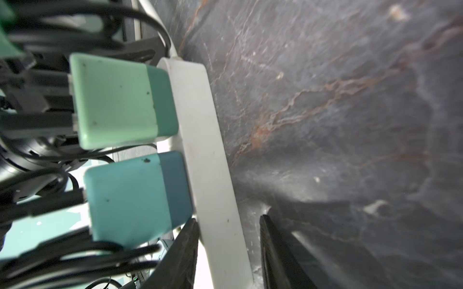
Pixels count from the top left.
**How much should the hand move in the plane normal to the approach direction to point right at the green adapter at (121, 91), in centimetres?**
The gripper should go 5.4 centimetres left and 7.2 centimetres up.

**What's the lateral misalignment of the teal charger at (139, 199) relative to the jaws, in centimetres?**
It's 4.3 centimetres left.

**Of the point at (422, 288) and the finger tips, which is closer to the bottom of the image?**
The point at (422, 288) is nearer the bottom of the image than the finger tips.

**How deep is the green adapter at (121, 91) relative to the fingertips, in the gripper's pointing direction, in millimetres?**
Still 19 millimetres.

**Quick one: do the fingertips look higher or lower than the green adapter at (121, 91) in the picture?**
In the picture, the fingertips appear lower than the green adapter at (121, 91).

